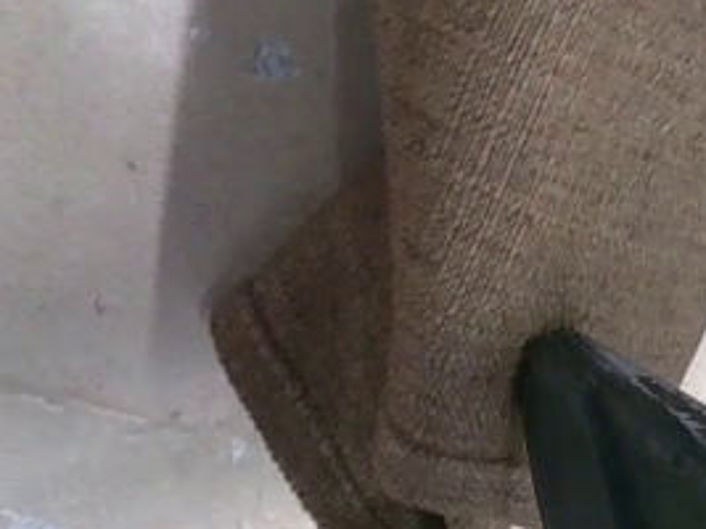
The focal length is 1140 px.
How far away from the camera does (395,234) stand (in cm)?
14.6

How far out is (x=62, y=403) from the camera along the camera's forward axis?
0.169m

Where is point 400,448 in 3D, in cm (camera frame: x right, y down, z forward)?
(0.6, 2.4, 15.3)

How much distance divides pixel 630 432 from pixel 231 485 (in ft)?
0.260

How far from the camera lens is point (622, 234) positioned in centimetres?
15.0

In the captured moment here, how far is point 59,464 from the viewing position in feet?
0.566

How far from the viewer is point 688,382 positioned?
0.238 metres

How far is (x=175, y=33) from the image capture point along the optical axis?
0.509 feet

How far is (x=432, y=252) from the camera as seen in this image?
0.469 ft

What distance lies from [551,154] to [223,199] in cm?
5.3

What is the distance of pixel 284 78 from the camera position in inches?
6.55

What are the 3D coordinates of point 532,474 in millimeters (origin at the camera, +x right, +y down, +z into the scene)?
(24, 28, 158)

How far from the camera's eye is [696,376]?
238 mm

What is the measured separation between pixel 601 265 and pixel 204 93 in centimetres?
5.9

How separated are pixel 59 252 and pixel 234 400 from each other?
4.1cm

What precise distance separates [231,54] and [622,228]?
5.9 cm

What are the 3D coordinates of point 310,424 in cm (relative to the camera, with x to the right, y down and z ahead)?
(-0.6, 2.2, 16.3)

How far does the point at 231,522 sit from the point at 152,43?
8.3 centimetres
